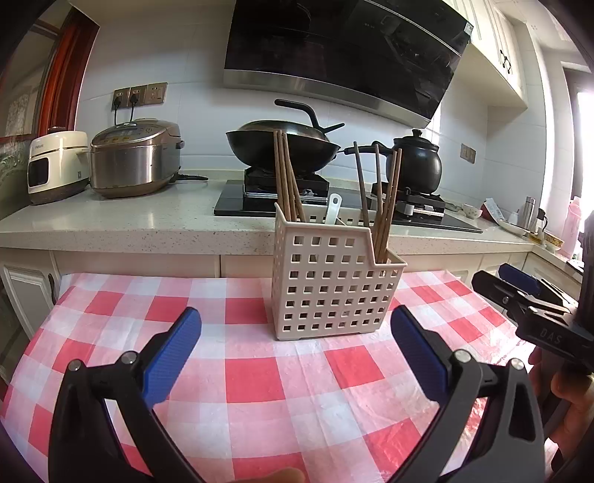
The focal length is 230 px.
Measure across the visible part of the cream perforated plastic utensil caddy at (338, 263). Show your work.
Actual span ≈ 15.9 cm
Edge pixels: (337, 334), (340, 209)
Span in pixels = sqrt((340 - 337)^2 + (334 - 209)^2) = 125 px
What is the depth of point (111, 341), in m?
0.192
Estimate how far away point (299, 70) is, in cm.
63.6
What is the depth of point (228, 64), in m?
0.575
